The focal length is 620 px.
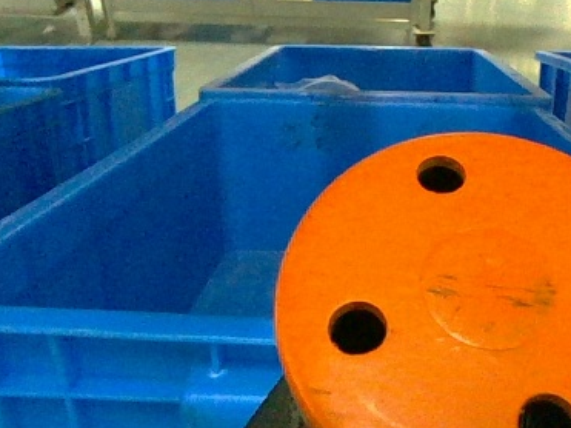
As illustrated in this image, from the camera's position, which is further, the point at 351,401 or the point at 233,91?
the point at 233,91

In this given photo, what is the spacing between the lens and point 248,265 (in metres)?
0.611

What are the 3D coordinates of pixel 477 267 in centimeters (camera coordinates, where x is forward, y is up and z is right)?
(6.0, -0.5, 1.9)

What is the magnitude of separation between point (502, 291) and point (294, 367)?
0.023m

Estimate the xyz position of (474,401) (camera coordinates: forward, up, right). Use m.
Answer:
(0.057, -0.018, 0.018)

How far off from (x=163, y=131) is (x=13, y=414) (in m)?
0.282

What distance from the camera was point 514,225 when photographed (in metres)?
0.062

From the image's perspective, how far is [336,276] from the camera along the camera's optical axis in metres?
0.064

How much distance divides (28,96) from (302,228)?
0.666 meters

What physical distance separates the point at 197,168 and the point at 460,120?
247 millimetres

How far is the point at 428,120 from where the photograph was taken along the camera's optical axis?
580 millimetres

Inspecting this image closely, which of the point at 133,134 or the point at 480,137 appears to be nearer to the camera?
the point at 480,137

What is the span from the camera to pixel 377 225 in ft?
0.213

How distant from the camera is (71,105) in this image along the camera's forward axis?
2.405 feet

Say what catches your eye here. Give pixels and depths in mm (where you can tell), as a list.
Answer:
- orange cap [491, 333]: 58 mm
- large blue crate [53, 317]

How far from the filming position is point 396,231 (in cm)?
6.4

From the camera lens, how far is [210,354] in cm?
20.3
